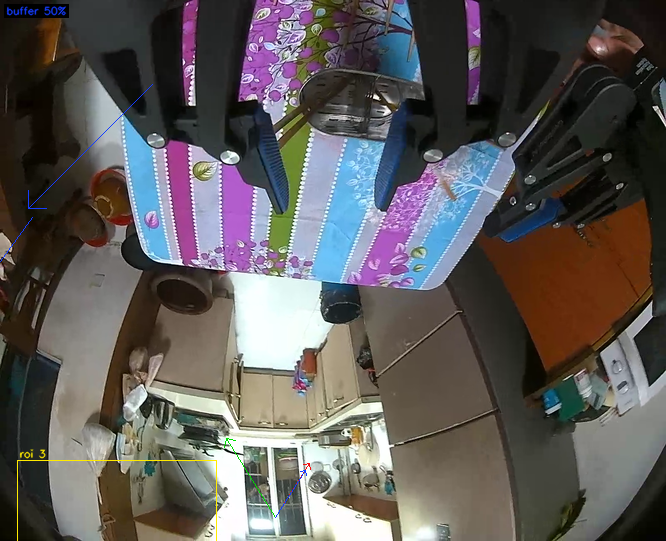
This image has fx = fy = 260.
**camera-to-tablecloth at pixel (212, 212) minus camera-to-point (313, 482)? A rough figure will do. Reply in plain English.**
I'd say -180 centimetres.

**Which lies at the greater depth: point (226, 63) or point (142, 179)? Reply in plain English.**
Probably point (142, 179).

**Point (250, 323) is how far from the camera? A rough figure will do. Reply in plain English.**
Approximately 207 centimetres.

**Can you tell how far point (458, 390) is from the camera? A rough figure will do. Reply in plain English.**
66 centimetres from the camera.

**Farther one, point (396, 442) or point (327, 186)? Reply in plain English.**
Point (396, 442) sits farther back.

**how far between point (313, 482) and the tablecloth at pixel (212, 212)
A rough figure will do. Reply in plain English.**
roughly 324 centimetres

